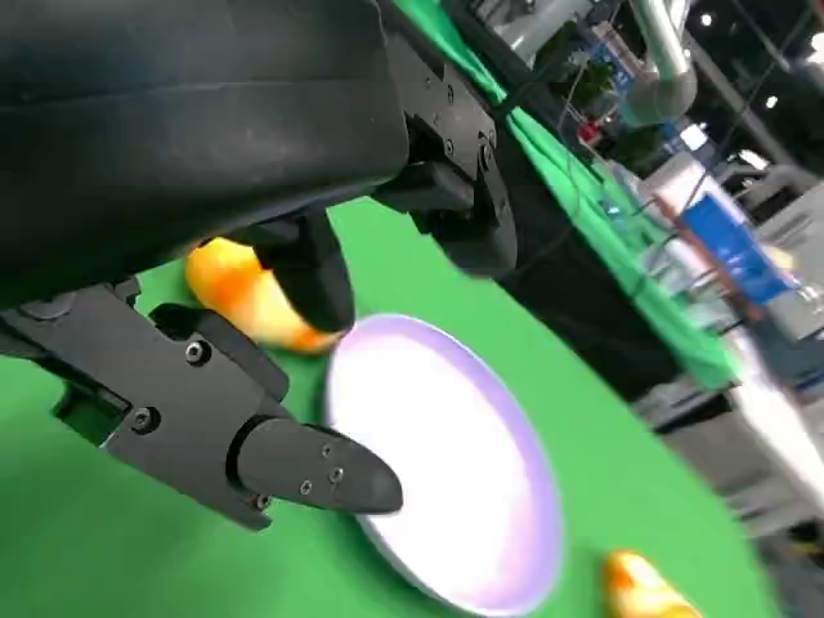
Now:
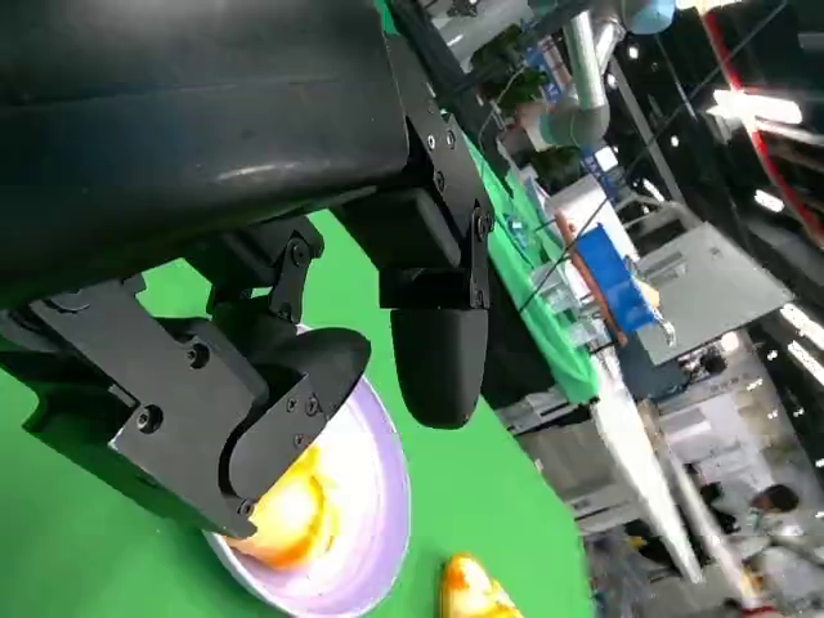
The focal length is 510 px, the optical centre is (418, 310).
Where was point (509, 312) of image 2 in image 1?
[621, 299]
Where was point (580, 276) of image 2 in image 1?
[693, 250]
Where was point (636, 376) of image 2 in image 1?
[774, 358]
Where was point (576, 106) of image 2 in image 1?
[656, 79]
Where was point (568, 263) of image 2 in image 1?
[676, 241]
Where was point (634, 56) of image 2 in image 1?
[707, 23]
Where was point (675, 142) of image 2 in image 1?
[772, 102]
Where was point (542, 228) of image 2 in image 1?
[640, 212]
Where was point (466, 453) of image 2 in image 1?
[605, 446]
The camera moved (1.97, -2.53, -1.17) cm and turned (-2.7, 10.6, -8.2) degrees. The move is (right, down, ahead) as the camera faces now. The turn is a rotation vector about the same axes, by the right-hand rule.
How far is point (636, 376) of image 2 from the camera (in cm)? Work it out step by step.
Same point in image 1: (774, 358)
Lens distortion: small
Corrected for the turn = (774, 358) rotated by (2.7, -10.6, 8.2) degrees = (640, 369)
Disparity in y = 369 − 376 = -7 px, too small to triangulate
Estimated depth ≈ 181.2 cm
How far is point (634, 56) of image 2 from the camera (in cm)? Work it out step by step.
Same point in image 1: (707, 23)
Lens distortion: small
Corrected for the turn = (707, 23) rotated by (2.7, -10.6, 8.2) degrees = (634, 53)
Disparity in y = 53 − 56 = -3 px, too small to triangulate
Estimated depth ≈ 442.3 cm
